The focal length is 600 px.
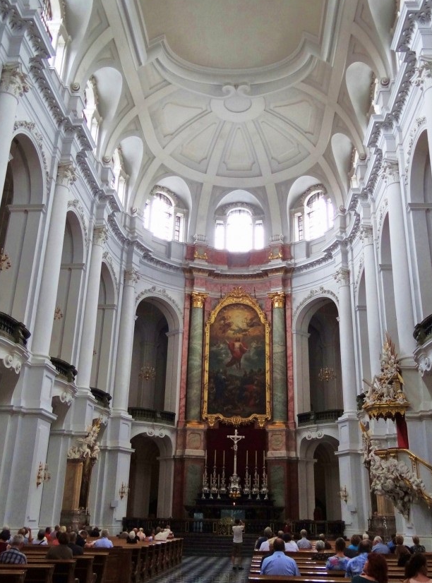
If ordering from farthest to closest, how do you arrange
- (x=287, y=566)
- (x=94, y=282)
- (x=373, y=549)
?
(x=94, y=282)
(x=373, y=549)
(x=287, y=566)

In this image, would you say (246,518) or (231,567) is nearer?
(231,567)

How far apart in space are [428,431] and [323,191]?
1674 centimetres

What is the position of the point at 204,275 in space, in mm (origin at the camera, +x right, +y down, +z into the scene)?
(-567, -779, 29485)

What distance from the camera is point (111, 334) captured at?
24.5 meters

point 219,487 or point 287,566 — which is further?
point 219,487

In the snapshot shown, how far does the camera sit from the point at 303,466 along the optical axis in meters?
26.1

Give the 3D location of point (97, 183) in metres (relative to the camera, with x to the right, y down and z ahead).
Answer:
(-4.22, -3.82, 21.45)

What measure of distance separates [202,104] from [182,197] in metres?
5.42

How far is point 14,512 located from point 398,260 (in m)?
11.8

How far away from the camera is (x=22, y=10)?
14702 mm

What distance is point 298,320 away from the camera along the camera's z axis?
2824 centimetres

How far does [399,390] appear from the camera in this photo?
15128 mm

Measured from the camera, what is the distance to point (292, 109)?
2657 cm

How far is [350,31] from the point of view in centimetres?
2017

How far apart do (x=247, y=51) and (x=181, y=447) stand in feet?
55.4

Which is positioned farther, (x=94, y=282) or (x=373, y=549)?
(x=94, y=282)

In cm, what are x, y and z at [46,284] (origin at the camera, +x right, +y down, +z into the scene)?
(-471, -19, 1684)

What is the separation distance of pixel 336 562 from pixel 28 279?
11031 mm

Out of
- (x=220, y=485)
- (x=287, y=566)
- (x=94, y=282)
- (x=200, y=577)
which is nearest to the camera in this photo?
(x=287, y=566)

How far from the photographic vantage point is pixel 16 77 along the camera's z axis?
14509 millimetres

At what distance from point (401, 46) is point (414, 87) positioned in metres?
1.13

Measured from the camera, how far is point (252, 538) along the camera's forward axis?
22.0m
